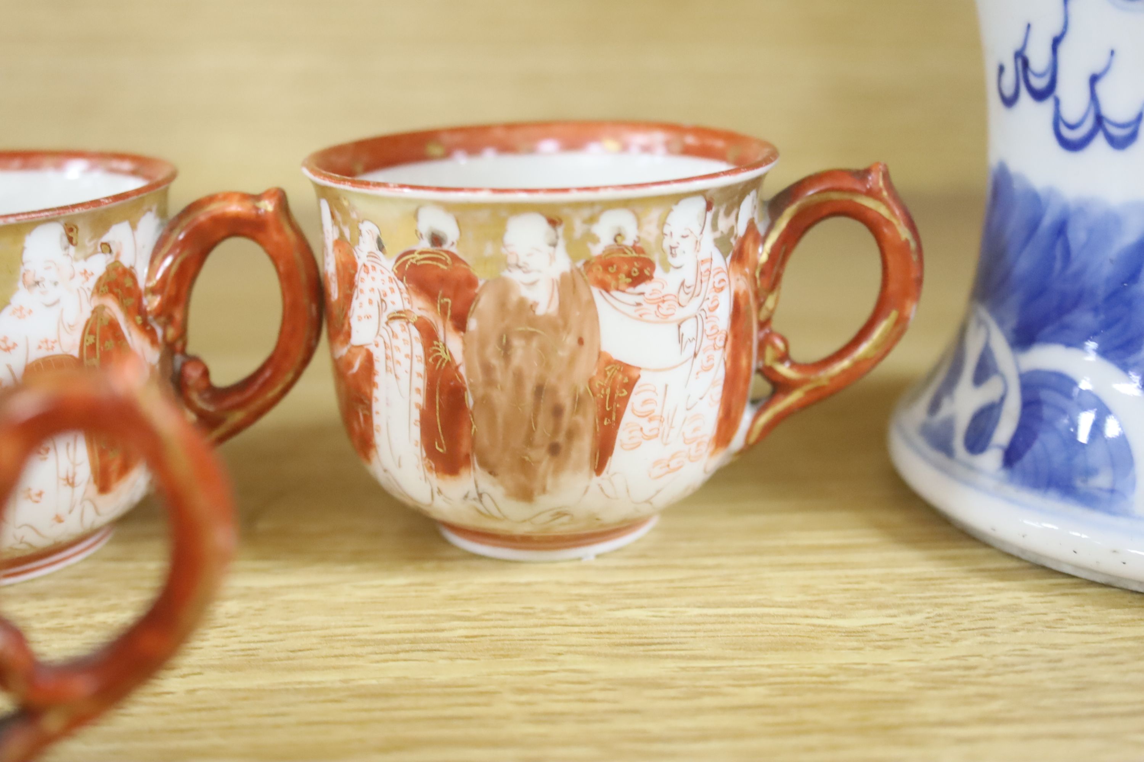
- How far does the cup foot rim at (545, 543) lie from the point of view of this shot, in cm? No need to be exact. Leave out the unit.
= 25
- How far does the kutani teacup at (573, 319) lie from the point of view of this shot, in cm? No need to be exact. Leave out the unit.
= 23
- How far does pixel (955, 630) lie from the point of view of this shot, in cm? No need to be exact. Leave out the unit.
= 23
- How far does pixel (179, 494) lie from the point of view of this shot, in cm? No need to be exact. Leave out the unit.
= 18
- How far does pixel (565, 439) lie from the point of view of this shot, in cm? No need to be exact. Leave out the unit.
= 23
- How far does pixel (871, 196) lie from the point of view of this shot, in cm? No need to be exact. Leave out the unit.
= 25
